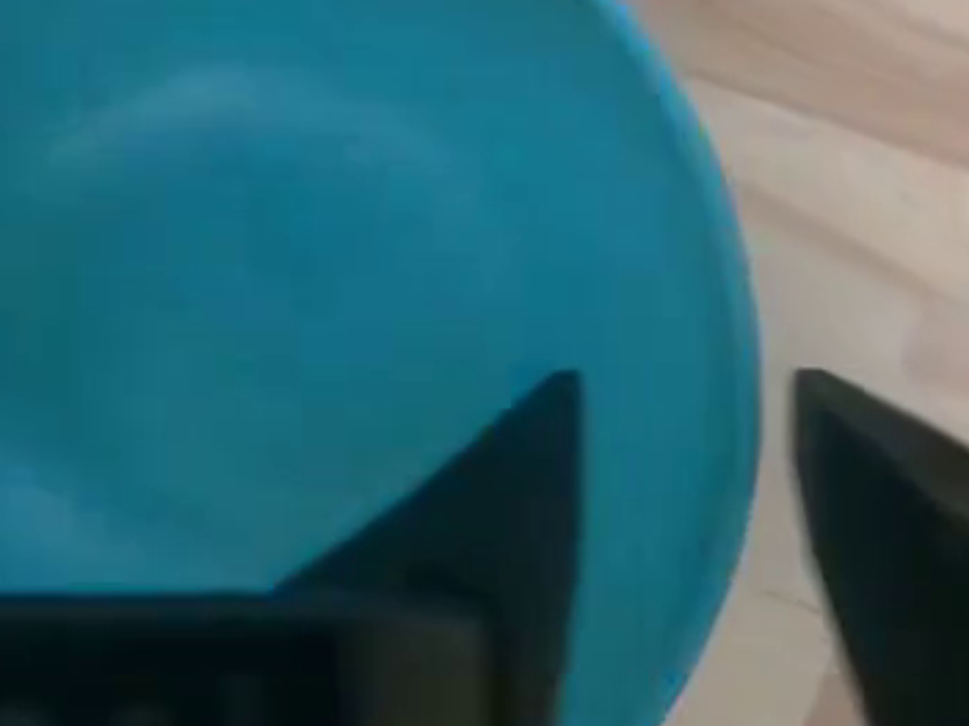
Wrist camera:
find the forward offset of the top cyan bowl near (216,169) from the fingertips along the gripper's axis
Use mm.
54 millimetres
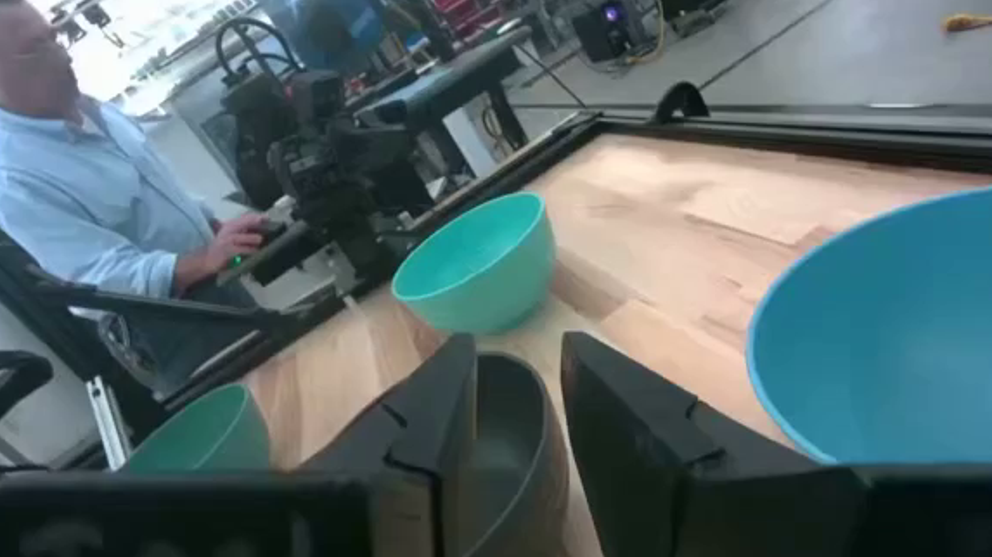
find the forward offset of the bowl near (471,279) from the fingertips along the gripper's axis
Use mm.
284 millimetres
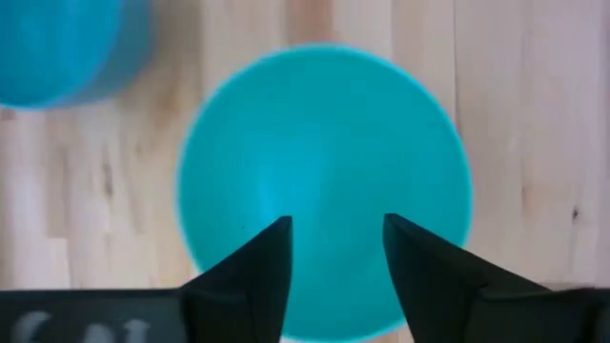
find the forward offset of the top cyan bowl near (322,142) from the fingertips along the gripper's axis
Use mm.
104 millimetres
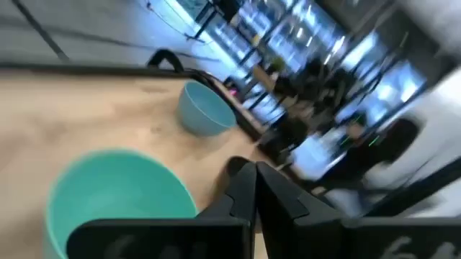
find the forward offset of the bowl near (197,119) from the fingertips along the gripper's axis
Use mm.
377 millimetres
